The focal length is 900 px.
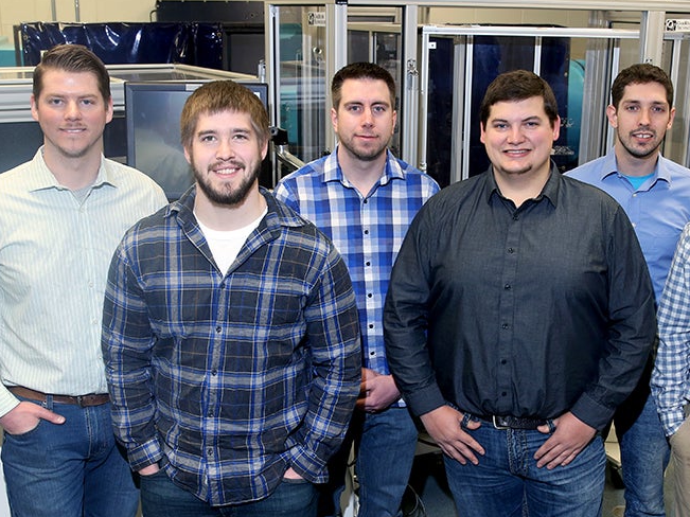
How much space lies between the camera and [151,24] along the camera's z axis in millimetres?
5189

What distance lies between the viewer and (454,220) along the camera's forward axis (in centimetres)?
183

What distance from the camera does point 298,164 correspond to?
2.94 metres

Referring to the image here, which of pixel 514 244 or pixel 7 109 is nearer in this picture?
pixel 514 244

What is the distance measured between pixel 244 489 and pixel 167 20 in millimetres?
4451

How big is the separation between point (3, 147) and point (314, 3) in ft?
3.35

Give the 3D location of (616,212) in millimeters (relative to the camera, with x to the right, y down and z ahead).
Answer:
(536, -90, 1769)

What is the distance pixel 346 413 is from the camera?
5.62 ft

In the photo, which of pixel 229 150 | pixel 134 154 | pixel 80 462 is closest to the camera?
pixel 229 150

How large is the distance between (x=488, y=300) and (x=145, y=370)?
67 cm

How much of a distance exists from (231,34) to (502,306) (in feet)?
11.2

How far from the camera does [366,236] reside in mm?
2078

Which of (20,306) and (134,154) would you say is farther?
(134,154)

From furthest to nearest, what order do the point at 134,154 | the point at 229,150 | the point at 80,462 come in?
the point at 134,154 → the point at 80,462 → the point at 229,150

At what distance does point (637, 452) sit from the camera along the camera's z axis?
2.17m

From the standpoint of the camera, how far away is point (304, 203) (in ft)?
6.82

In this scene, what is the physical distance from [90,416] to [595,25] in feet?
7.31

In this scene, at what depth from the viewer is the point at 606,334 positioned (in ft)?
5.96

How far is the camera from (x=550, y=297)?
1730 millimetres

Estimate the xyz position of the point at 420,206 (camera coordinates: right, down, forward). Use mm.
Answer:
(176, -120, 2100)

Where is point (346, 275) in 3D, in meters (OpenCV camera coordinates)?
(0.00, 0.03, 1.69)

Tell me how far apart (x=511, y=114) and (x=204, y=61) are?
377cm

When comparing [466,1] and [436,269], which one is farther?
[466,1]
